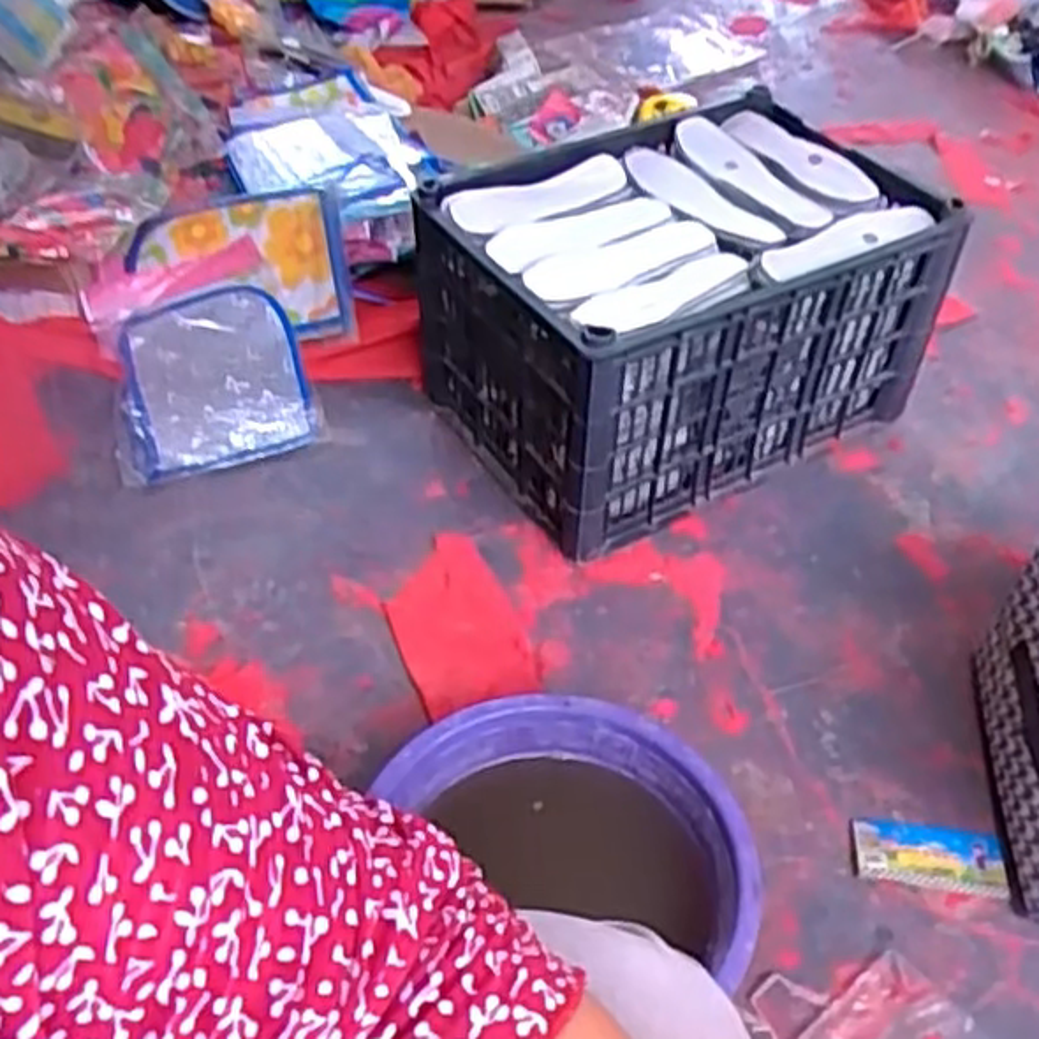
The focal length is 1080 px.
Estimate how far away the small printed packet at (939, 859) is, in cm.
90.0
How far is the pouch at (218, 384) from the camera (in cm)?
137.3
